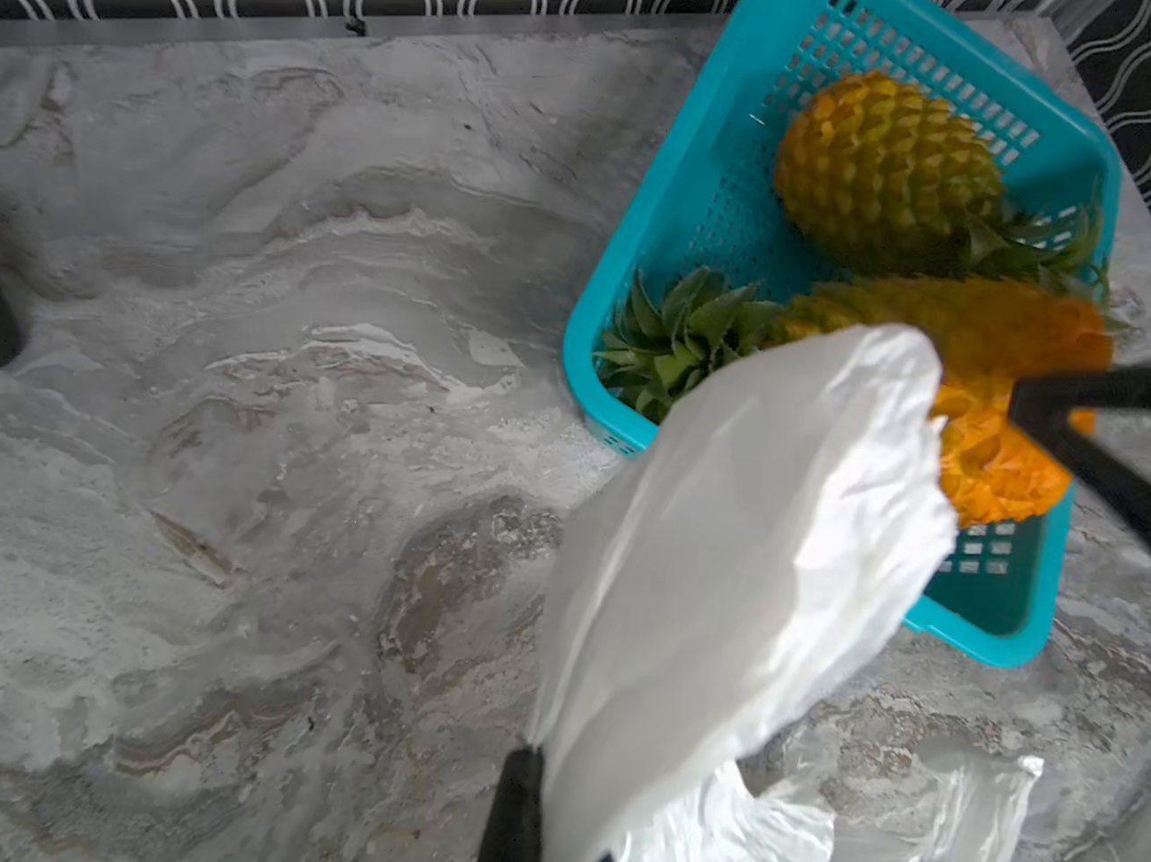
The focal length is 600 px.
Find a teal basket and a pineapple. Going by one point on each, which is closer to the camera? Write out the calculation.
Teal basket: pixel (827, 15), depth ≈ 37.6 cm
Pineapple: pixel (886, 185), depth ≈ 33.6 cm
Depths: 33.6 < 37.6
Closer: pineapple
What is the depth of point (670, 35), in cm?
45.7
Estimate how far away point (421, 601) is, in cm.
31.4
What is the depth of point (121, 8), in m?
0.363
